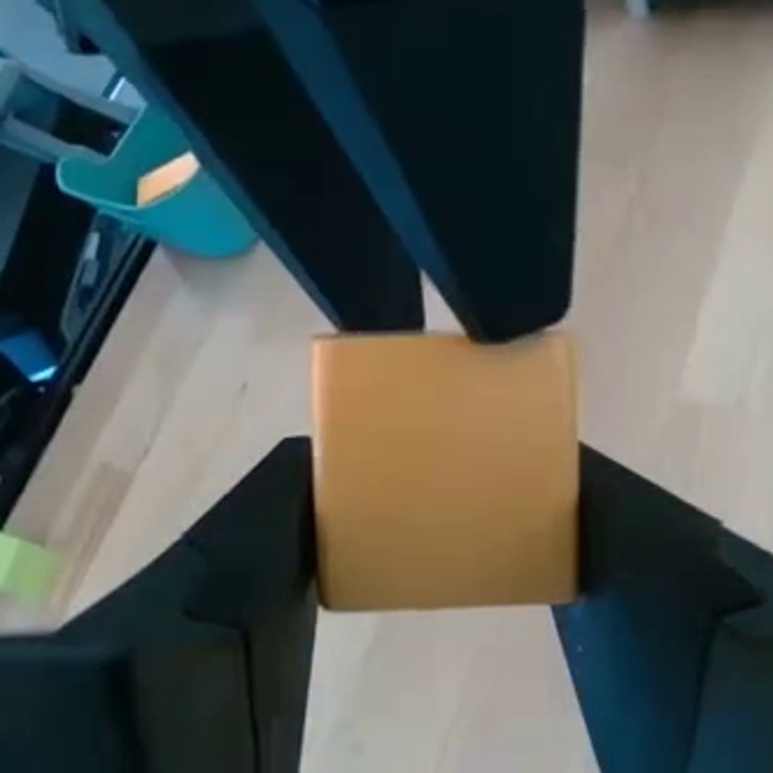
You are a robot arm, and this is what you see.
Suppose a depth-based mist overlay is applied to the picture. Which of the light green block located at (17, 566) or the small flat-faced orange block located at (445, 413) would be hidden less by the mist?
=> the small flat-faced orange block
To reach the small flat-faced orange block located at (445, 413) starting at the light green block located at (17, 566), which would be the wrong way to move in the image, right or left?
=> left
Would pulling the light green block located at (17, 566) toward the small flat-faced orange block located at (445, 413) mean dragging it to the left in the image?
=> no
